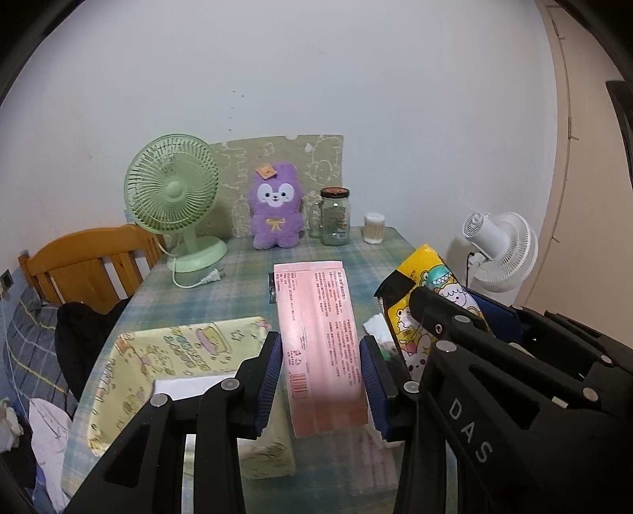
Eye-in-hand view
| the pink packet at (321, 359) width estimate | 38 mm |
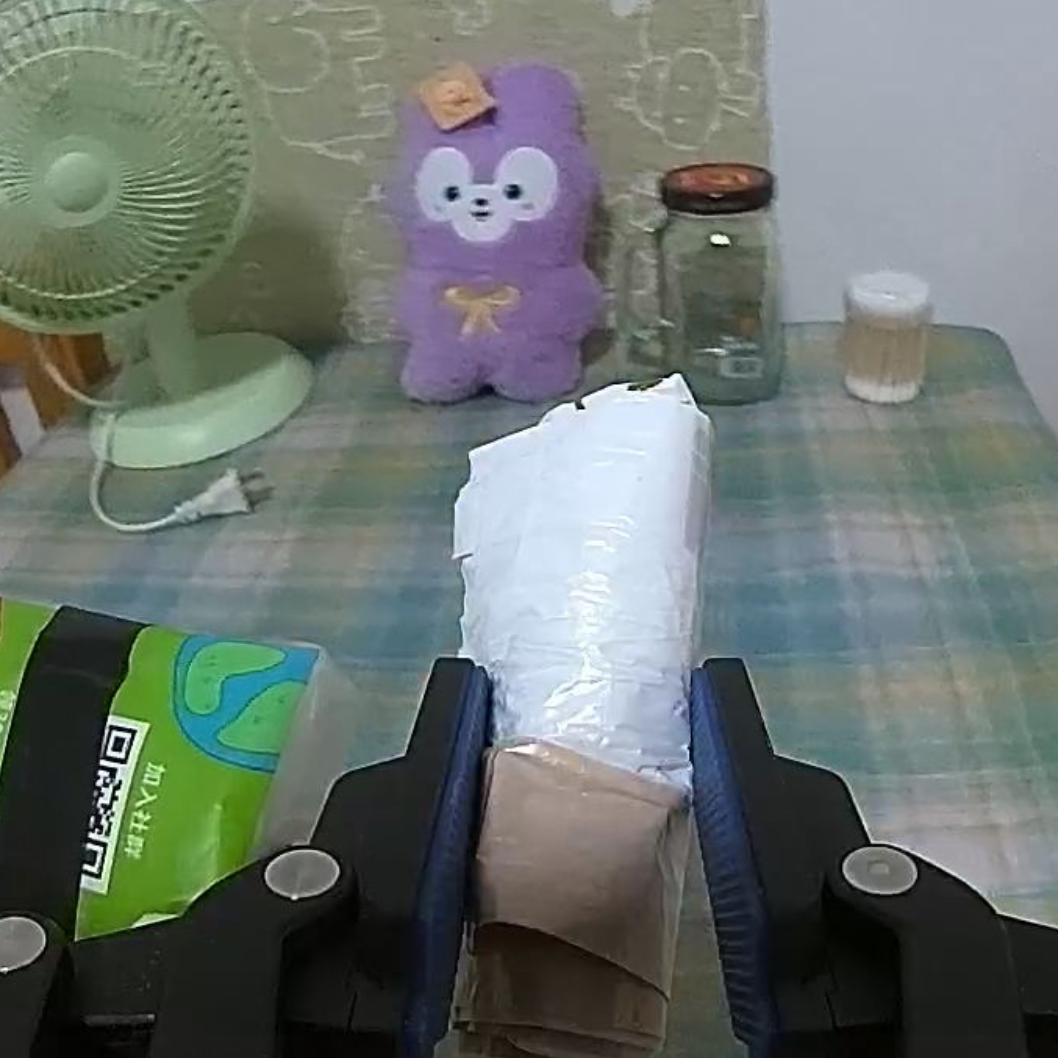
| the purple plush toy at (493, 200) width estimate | 120 mm |
